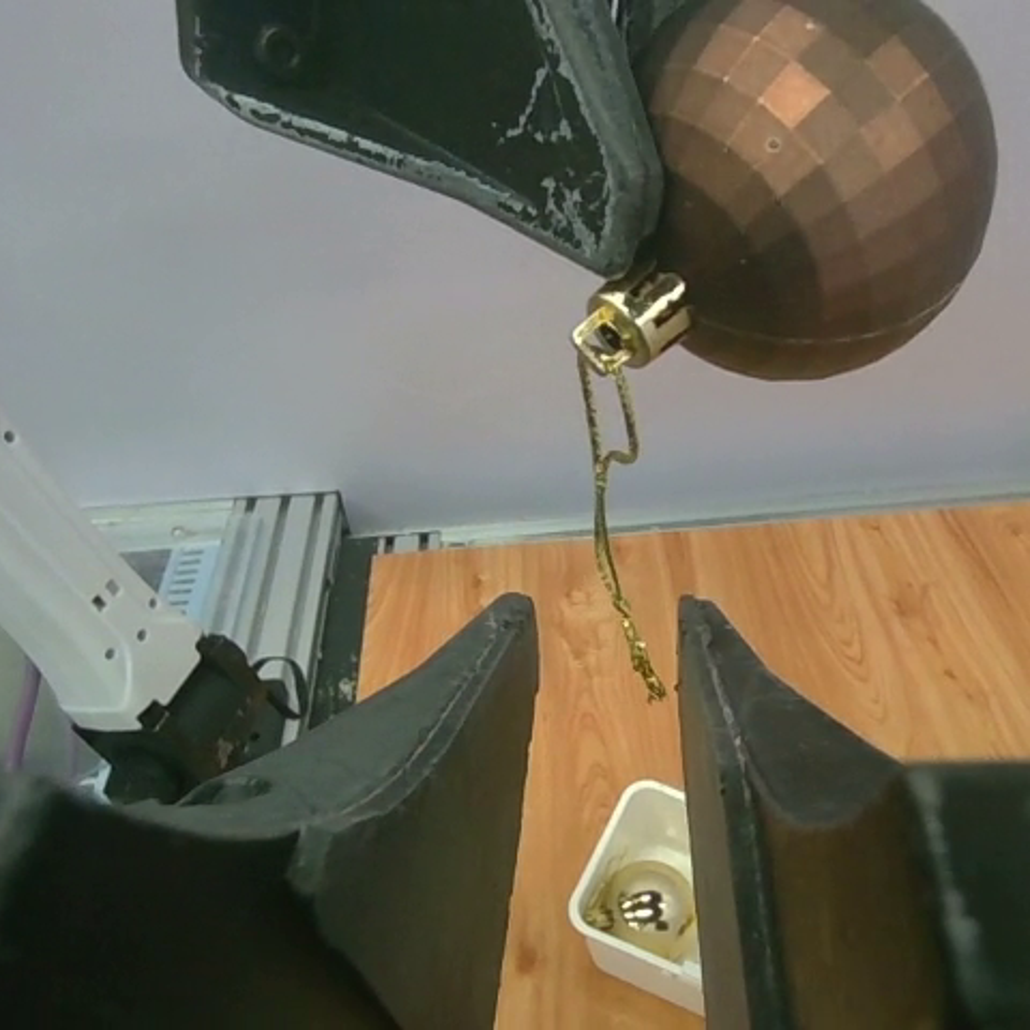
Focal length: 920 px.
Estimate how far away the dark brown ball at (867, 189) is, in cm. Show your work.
Actual size ≈ 3.5 cm
Edge pixels: (666, 189), (992, 189)
Apparent size = 992 - 666 = 326 px
Depth = focal length · actual size / apparent size = 920 · 3.5 / 326 = 9.9 cm
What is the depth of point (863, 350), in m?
0.106
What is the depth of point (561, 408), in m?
0.795
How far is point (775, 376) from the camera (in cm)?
11.3
